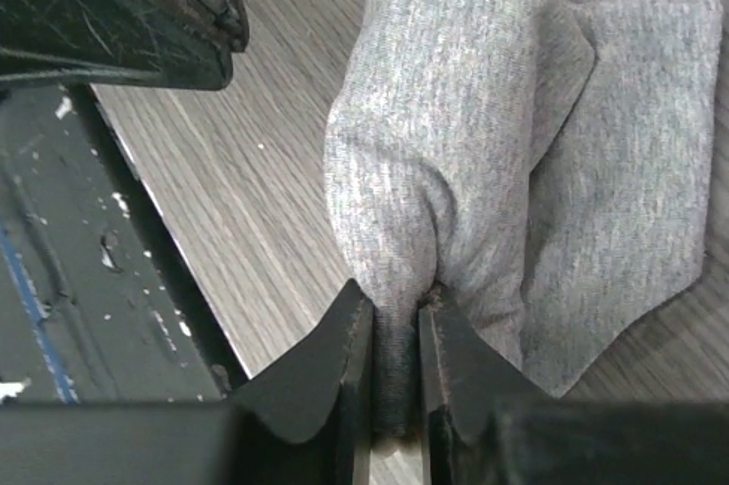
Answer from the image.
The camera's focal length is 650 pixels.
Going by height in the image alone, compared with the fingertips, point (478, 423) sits lower.
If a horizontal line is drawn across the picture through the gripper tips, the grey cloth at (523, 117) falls above it.
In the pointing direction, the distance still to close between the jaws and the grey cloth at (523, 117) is 1.7 cm.
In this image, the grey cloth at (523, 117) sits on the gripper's right.
